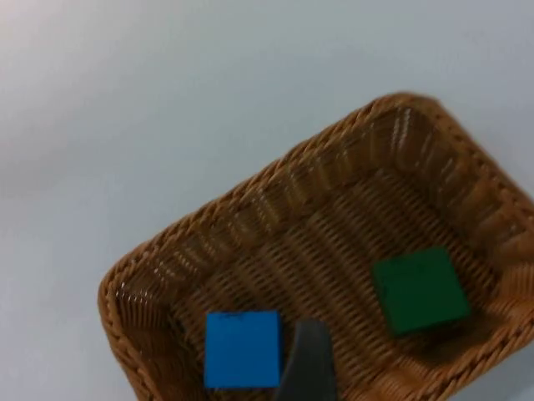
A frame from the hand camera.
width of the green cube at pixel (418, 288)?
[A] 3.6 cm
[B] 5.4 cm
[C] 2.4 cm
[B] 5.4 cm

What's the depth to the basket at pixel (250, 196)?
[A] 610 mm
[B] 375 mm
[B] 375 mm

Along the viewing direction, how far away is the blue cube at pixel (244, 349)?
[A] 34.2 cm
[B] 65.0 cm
[A] 34.2 cm

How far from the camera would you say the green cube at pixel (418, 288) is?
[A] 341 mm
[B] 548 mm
[A] 341 mm

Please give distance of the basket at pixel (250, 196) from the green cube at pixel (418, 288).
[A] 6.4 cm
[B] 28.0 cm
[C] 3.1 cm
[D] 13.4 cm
[D] 13.4 cm

